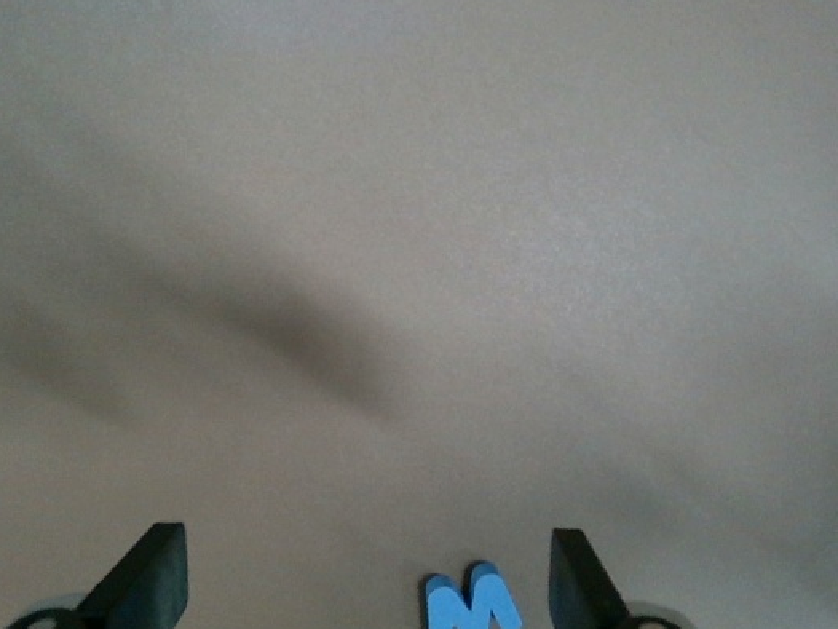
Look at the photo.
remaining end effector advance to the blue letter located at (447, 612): 7.5 cm
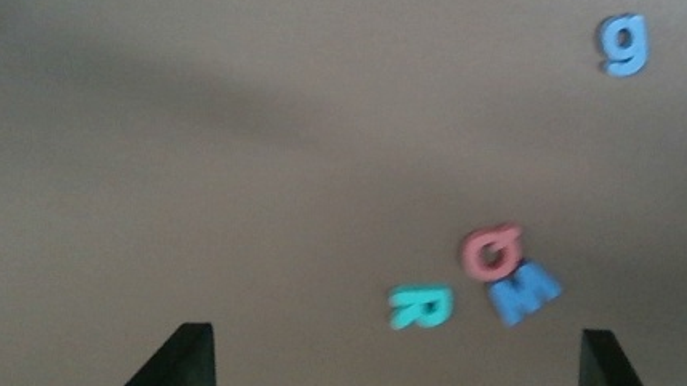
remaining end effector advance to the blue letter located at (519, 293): 21.6 cm
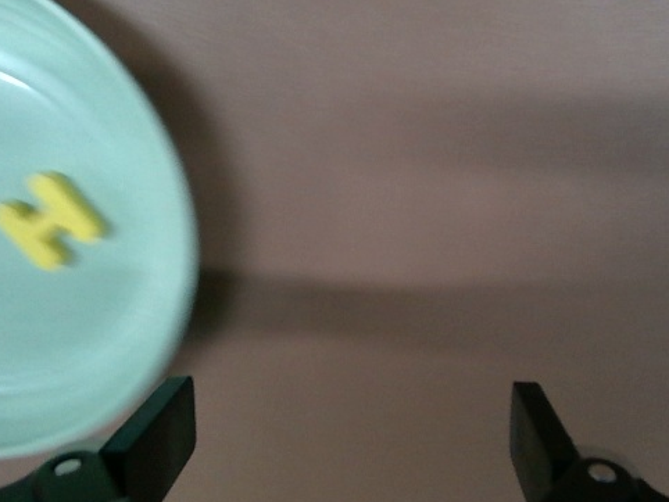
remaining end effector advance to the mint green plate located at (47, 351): 6.7 cm
